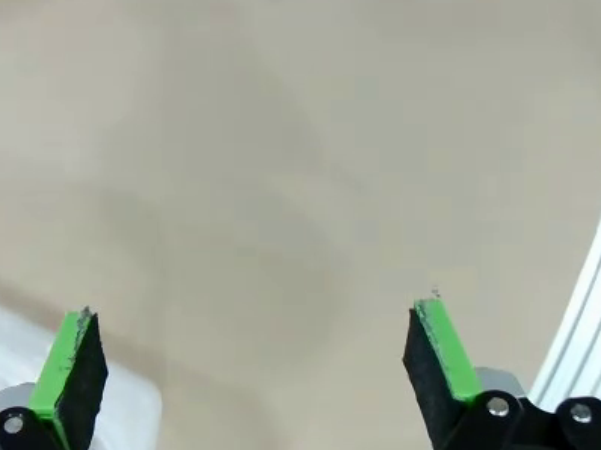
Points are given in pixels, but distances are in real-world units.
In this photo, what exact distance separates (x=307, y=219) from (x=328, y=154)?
0.052m

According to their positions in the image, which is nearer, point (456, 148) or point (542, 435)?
point (542, 435)

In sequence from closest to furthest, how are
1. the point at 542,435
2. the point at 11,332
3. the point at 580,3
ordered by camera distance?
the point at 542,435
the point at 580,3
the point at 11,332

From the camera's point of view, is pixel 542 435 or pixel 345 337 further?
pixel 345 337

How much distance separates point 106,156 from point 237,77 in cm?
13.3

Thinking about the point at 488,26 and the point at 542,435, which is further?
the point at 488,26

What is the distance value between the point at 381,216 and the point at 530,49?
17.2 cm

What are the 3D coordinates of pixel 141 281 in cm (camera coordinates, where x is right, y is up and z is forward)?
(-13.4, -4.9, 45.0)

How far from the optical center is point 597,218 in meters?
0.380

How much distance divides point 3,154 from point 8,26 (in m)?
0.125

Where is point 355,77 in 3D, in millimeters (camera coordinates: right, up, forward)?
(42, 110, 399)

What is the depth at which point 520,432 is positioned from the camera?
98mm

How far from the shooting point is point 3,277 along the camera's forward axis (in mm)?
478

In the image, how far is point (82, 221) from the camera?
45.3cm

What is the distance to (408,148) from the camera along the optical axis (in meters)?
0.399

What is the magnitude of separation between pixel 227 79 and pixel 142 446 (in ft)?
0.981

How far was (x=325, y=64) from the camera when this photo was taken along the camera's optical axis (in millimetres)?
401

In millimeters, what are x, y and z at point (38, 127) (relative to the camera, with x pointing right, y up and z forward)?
(-237, 86, 452)

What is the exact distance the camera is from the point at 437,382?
4.60 inches

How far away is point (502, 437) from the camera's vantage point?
0.302 ft

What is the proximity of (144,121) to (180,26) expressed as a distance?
0.084 meters

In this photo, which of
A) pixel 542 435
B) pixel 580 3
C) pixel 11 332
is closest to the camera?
pixel 542 435

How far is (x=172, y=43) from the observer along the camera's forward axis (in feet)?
1.377
